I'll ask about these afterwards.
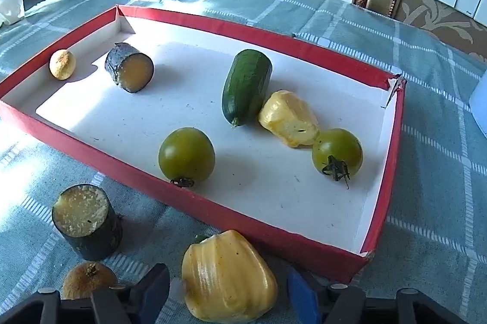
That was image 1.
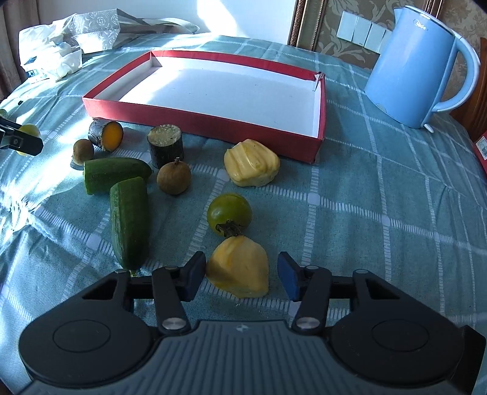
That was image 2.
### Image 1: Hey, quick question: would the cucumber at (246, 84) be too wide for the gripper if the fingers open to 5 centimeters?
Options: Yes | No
No

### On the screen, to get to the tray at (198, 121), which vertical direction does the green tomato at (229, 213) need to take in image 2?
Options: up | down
up

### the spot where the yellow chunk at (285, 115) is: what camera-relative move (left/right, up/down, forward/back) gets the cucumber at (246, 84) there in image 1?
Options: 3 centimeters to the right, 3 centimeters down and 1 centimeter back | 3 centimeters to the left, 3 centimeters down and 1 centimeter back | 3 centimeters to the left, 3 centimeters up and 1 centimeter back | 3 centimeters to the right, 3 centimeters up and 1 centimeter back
3 centimeters to the right, 3 centimeters down and 1 centimeter back

